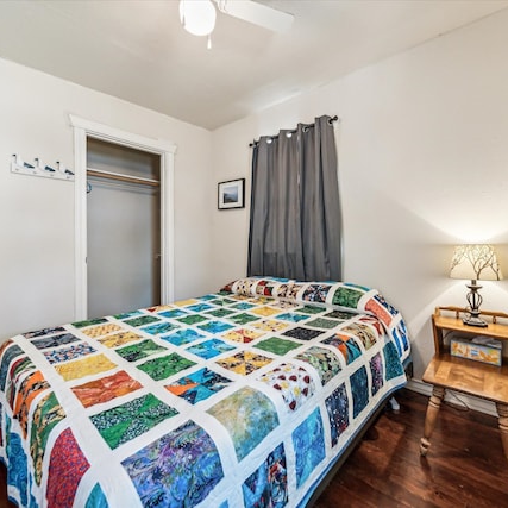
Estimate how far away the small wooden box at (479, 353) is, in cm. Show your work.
Edges: (449, 342), (501, 353)
True size ≈ 32.6 cm
Apparent size = √((501 − 449)² + (353 − 342)²) = 53 px
Focal length ≈ 280 px
Distance from the camera = focal length × true size / apparent size = 280 × 32.6 / 53 = 172.2 cm
